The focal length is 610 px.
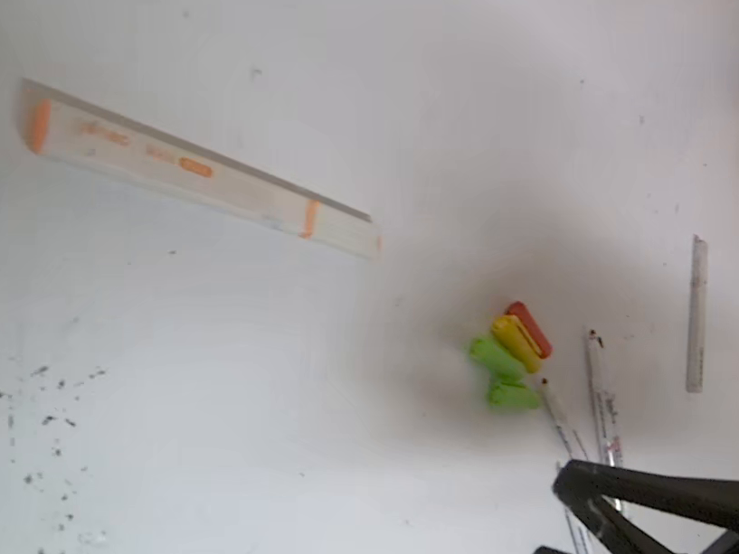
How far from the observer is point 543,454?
36.0 cm

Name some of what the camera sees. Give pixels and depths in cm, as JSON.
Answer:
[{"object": "desk", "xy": [16, 553], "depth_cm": 17.3}]

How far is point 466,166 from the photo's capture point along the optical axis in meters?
0.323

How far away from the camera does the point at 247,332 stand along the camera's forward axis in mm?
228

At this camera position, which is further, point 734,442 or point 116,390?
point 734,442

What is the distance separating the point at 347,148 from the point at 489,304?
0.118m

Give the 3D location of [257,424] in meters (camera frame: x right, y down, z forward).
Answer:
(-0.042, 0.053, 0.228)

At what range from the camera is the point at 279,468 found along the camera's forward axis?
232 mm

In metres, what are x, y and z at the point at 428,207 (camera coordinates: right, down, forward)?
(0.030, -0.031, 0.301)

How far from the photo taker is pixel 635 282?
0.457 m

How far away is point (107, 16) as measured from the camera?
0.204 m

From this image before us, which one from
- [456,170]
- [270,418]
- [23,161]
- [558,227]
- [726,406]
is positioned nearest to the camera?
[23,161]

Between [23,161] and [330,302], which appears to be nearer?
[23,161]

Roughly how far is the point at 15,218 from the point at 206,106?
2.88 inches

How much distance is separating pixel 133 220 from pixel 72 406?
2.27 inches

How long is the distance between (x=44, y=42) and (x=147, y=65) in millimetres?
30

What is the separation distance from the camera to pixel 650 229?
0.480 metres

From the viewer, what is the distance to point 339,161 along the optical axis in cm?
26.5
